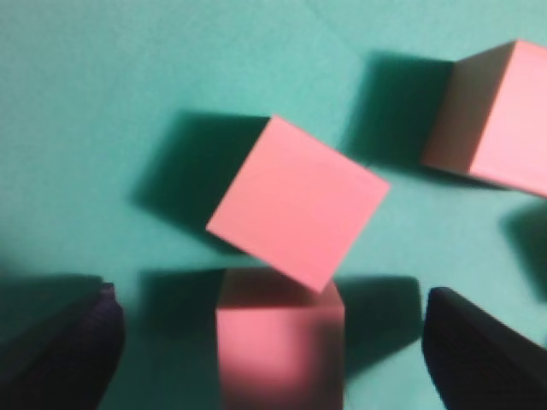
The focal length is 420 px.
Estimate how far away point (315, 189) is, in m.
0.094
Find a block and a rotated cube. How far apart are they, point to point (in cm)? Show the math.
Block: pixel (280, 342), depth ≈ 9.9 cm
Rotated cube: pixel (297, 201), depth ≈ 9.5 cm
Gap in the image plane ≈ 3.4 cm
Depth gap = 9.9 − 9.5 = 0.4 cm
Total distance = √(gap in the image plane² + depth gap²) = √(3.4² + 0.4²) = 3.4 cm
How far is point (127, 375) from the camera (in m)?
0.131
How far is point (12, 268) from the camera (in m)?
0.125
